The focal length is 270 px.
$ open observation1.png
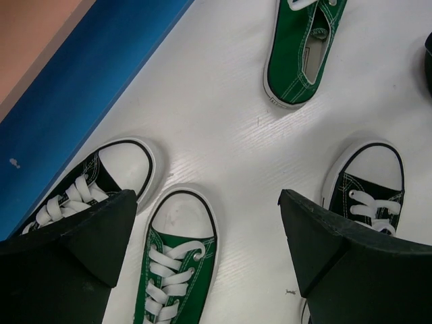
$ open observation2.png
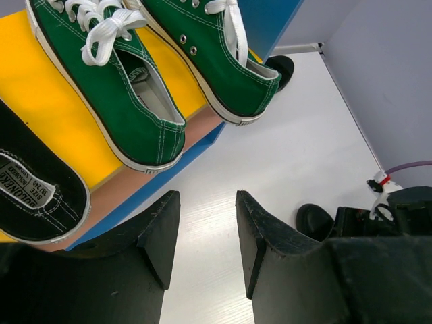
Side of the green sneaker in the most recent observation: left.
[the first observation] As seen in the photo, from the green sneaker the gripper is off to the left.
